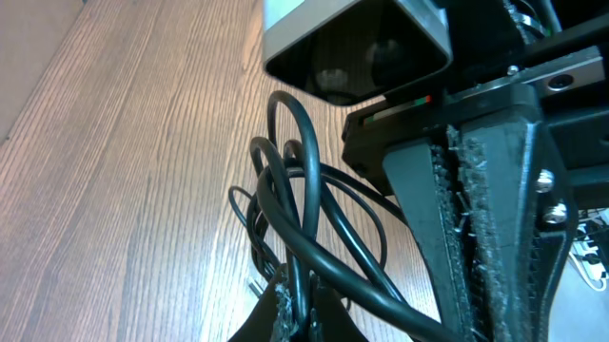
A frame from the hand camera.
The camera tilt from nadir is 29 deg.
